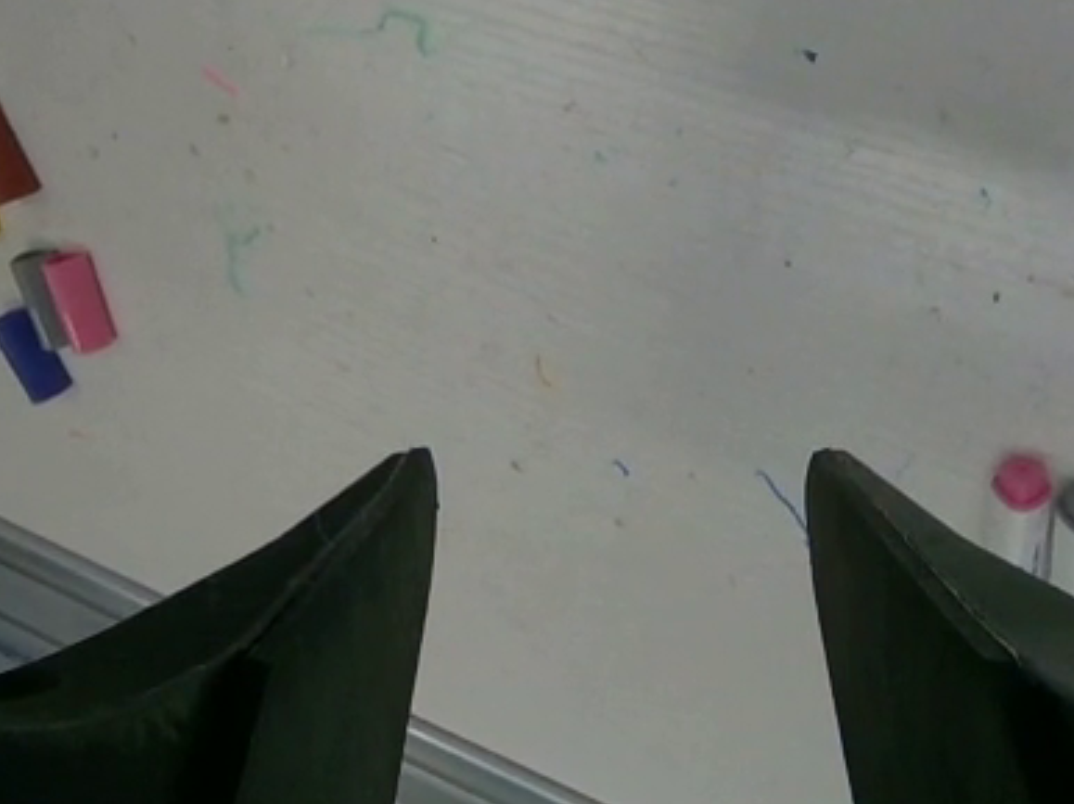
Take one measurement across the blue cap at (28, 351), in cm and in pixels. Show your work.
Physical size ≈ 3.1 cm
Endpoints: (5, 312), (55, 396)
Apparent size = sqrt((55 - 5)^2 + (396 - 312)^2) = 98 px
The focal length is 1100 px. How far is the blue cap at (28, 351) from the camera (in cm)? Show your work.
Depth = focal length * physical size / apparent size = 1100 * 3.1 / 98 = 34.8 cm
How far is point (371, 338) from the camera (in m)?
0.304
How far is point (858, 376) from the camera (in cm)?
25.7
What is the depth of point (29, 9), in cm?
30.3
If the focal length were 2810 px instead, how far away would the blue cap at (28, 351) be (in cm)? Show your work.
Depth = focal length * physical size / apparent size = 2810 * 3.1 / 98 = 88.9 cm
